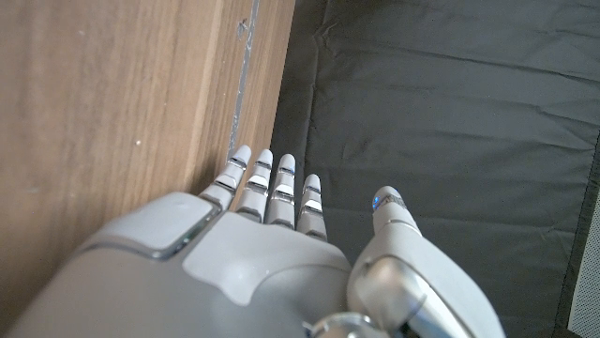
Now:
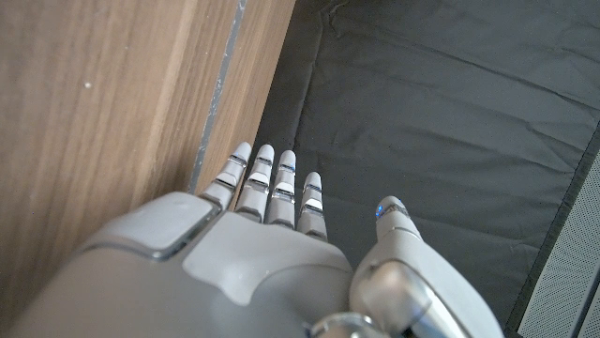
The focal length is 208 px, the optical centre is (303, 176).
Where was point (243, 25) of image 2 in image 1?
[250, 65]
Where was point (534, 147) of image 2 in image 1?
[548, 130]
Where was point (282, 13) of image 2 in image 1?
[280, 45]
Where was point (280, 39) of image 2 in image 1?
[281, 68]
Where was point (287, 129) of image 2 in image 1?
[296, 149]
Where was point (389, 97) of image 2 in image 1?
[391, 104]
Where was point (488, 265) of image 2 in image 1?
[522, 258]
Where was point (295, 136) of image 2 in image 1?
[305, 155]
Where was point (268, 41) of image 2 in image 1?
[271, 73]
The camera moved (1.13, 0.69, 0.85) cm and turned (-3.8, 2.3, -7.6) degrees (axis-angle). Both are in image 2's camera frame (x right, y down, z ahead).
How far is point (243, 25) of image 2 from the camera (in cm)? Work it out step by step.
Same point in image 1: (250, 65)
Lens distortion: small, but non-square pixels can throw off triangulation
Estimated depth ≈ 23.4 cm
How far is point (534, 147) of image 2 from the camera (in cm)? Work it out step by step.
Same point in image 1: (548, 130)
Lens distortion: small
Without the rotation = (548, 130) rotated by (3.8, -2.3, 7.6) degrees = (536, 149)
Parallax in x = 536 - 534 = 2 px, too small to triangulate
Estimated depth ≈ 53.4 cm
